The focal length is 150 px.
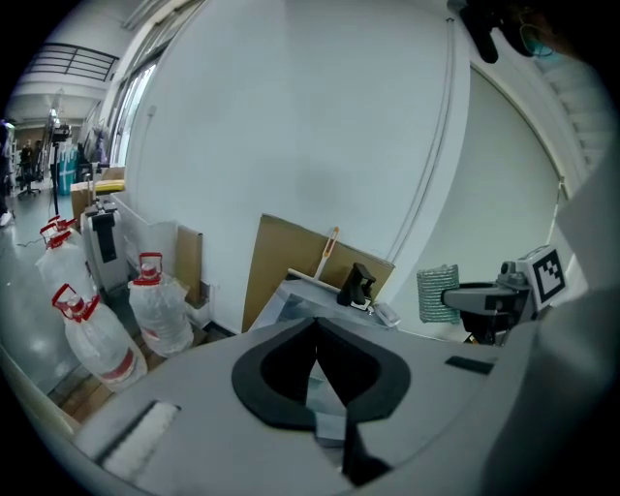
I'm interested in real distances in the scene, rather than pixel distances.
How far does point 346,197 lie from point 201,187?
742mm

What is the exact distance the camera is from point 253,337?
0.239 ft

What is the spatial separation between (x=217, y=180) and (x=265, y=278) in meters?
0.548

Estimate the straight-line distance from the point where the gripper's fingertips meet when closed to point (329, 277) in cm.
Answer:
53.1

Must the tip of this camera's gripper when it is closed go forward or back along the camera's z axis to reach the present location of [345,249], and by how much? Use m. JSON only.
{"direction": "forward", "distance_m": 0.487}

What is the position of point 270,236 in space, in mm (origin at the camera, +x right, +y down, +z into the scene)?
(-184, -45, 639)

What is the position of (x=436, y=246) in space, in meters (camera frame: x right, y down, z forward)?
(0.604, -0.002, 0.585)

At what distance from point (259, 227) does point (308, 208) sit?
240 millimetres

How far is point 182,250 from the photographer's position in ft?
2.354

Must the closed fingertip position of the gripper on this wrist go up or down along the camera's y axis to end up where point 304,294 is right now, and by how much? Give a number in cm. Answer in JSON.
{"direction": "down", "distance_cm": 12.8}

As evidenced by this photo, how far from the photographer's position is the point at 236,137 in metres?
0.547

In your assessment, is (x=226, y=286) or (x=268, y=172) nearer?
(x=268, y=172)

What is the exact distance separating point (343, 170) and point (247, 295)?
0.785 metres

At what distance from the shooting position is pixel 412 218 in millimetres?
540

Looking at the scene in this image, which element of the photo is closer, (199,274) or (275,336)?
(275,336)

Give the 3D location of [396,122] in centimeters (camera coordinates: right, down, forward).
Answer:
(35.0, -51.4, 44.4)

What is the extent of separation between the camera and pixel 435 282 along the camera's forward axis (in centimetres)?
17.6

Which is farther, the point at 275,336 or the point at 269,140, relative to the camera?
the point at 269,140

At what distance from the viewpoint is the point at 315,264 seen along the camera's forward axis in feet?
2.059

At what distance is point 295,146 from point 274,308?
0.617 meters

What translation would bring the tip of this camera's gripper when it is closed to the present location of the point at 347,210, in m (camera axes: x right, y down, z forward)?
(0.135, -0.200, 0.464)

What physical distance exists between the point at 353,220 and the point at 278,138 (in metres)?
0.473

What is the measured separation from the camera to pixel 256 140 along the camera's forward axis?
0.543 meters

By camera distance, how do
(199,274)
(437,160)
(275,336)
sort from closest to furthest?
(275,336)
(437,160)
(199,274)

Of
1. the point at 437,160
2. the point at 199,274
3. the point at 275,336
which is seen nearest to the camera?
the point at 275,336

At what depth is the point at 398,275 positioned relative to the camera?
1.985ft

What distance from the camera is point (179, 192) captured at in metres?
0.665
